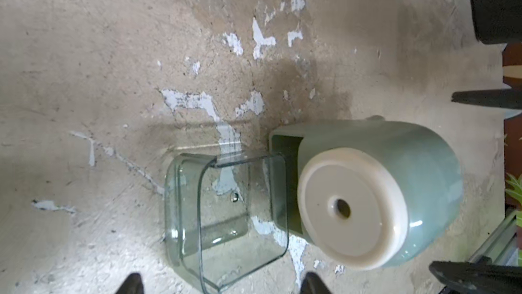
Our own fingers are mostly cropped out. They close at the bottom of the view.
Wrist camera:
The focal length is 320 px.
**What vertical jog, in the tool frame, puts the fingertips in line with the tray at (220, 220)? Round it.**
4 centimetres down

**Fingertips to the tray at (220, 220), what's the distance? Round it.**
8 centimetres

